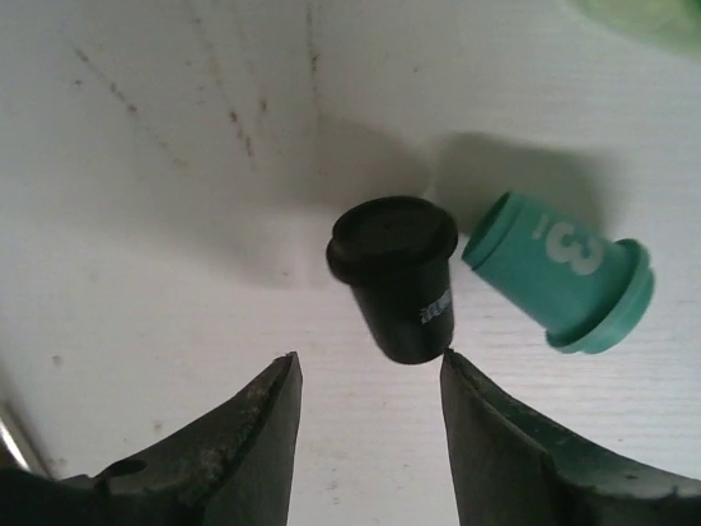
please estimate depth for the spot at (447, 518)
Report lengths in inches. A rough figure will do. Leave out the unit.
8
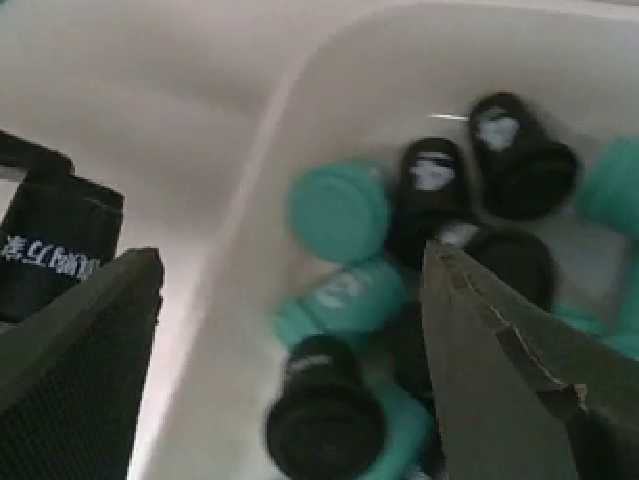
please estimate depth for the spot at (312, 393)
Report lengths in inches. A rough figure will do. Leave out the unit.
9
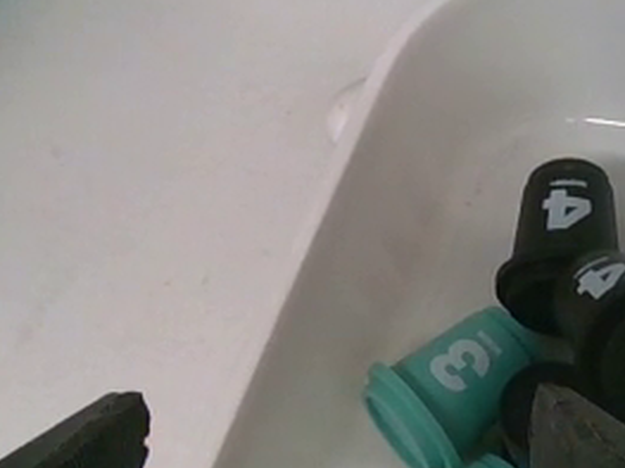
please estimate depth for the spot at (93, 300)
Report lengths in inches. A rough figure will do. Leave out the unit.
13
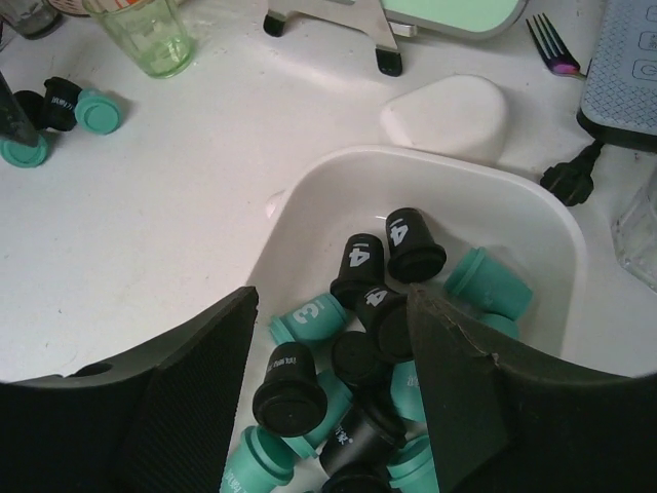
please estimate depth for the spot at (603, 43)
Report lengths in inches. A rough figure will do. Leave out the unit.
10
